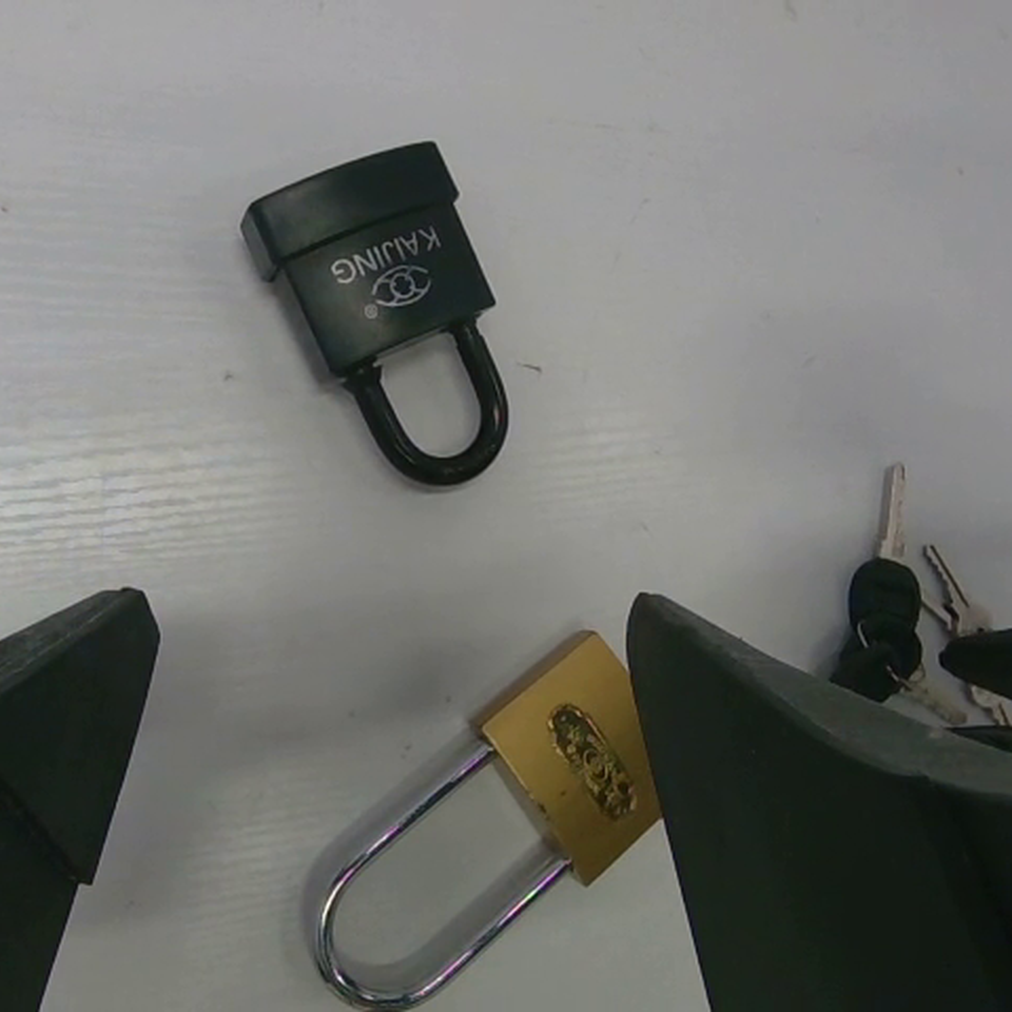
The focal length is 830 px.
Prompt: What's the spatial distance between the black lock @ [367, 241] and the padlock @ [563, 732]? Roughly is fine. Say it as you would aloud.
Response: Fourteen centimetres

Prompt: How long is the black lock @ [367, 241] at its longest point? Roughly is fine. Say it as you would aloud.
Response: Nine centimetres

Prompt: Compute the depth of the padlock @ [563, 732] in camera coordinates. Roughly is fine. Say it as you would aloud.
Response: Twenty-three centimetres

